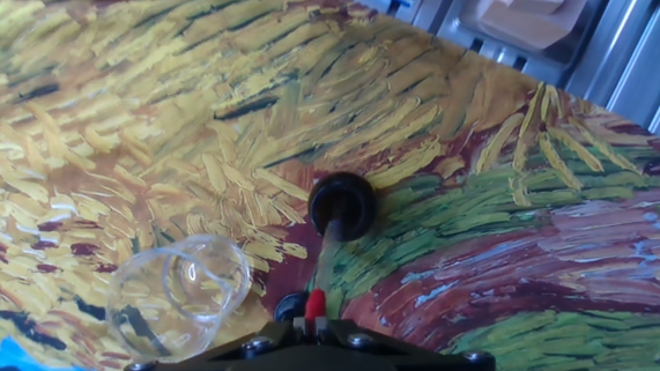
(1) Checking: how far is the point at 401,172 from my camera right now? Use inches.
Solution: about 18.4 in
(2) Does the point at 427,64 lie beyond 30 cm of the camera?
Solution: yep
